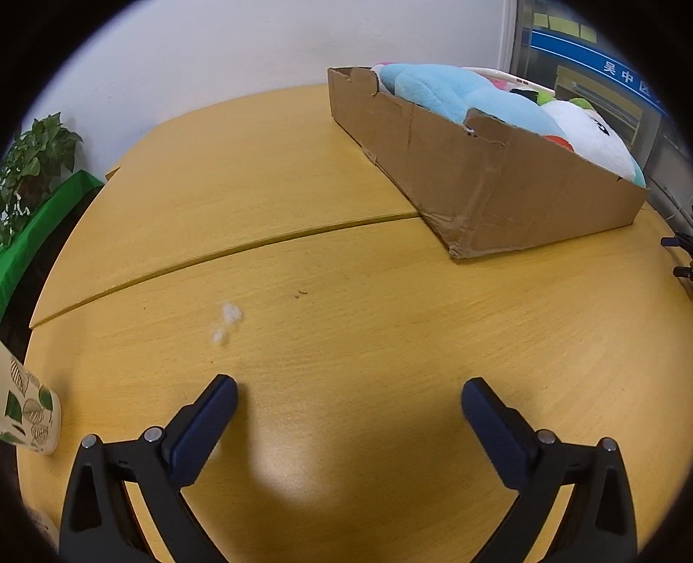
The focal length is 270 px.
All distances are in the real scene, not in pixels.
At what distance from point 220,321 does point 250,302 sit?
0.021 m

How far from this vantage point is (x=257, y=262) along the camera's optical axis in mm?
169

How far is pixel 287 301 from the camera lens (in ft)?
0.499

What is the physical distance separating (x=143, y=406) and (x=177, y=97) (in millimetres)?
880

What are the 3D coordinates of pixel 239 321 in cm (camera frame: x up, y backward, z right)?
(-1.4, -14.3, -6.2)

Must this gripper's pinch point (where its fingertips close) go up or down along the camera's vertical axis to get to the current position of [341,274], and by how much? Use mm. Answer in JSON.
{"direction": "up", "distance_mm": 48}

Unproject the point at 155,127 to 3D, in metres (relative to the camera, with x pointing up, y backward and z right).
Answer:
(0.509, -0.518, -0.577)

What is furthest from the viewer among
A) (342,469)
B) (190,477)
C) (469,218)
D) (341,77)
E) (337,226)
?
(341,77)

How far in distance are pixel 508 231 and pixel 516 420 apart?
13.5 cm

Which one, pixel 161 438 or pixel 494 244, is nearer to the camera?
pixel 161 438

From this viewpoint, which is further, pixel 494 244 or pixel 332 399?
pixel 494 244

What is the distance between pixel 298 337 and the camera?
139 millimetres

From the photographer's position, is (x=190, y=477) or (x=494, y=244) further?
(x=494, y=244)

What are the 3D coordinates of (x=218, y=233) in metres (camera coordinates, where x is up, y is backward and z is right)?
(0.046, -0.176, -0.095)

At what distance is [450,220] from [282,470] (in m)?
0.174

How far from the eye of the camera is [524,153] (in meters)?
0.108

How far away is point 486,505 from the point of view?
8.5 centimetres

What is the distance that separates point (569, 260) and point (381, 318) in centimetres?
20.3

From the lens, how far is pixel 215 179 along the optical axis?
0.227m

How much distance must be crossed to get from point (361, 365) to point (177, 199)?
230 mm

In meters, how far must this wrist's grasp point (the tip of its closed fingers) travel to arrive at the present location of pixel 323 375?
0.013

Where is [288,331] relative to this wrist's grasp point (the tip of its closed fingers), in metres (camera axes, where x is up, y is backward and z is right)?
(0.016, -0.010, -0.032)

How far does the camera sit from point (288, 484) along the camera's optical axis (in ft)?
0.313

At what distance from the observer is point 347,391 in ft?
0.404

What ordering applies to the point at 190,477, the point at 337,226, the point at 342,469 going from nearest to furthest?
1. the point at 190,477
2. the point at 342,469
3. the point at 337,226

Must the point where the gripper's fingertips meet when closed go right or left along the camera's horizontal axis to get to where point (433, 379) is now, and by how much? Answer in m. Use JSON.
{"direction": "right", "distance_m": 0.044}

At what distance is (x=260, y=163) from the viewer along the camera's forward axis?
0.796ft
